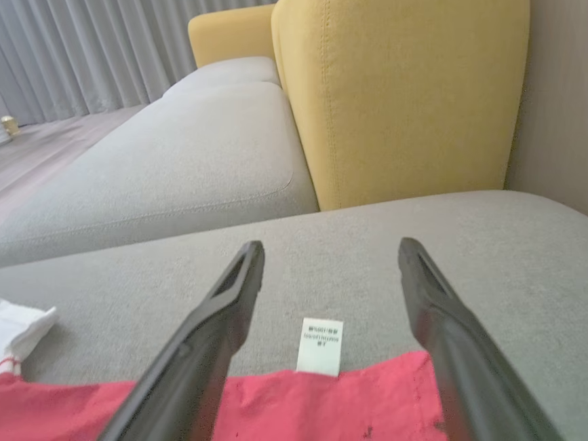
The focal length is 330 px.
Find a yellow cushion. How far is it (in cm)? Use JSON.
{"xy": [231, 32], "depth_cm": 243.8}
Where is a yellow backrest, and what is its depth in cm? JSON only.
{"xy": [399, 24], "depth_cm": 39.6}
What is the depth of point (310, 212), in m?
0.595
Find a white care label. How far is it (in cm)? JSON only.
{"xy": [318, 360], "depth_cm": 20.1}
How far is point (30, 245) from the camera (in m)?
0.517
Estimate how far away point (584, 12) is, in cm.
37.7
